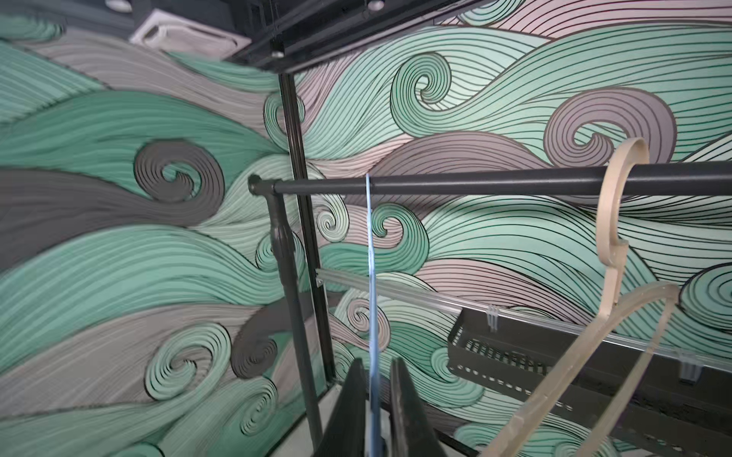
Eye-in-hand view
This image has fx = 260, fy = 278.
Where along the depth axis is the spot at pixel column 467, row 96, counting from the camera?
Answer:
around 48.6 centimetres
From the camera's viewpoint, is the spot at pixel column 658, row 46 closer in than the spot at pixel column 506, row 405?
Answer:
yes
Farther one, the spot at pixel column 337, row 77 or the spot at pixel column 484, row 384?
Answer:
the spot at pixel column 337, row 77
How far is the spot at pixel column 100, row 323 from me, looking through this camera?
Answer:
around 44.1 centimetres
